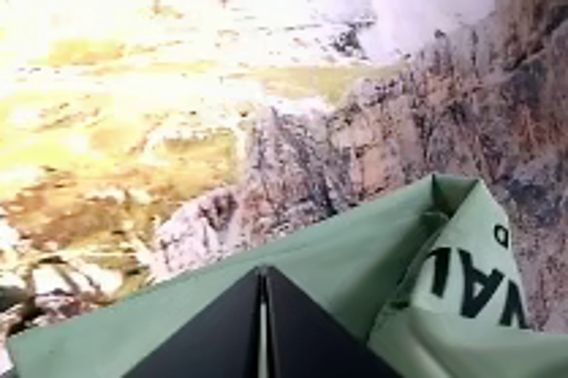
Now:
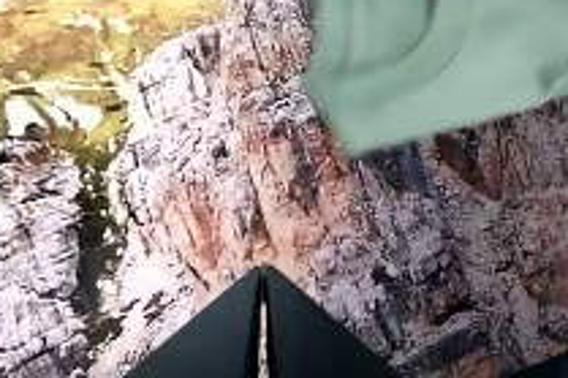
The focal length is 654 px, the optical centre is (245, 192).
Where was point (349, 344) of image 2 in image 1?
on the gripper
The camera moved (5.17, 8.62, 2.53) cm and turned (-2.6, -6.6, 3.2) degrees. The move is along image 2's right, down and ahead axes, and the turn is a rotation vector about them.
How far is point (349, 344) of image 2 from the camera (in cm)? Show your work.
Match in image 1: it moves with the camera, so can't triangulate
Depth by eye ≈ 12.6 cm
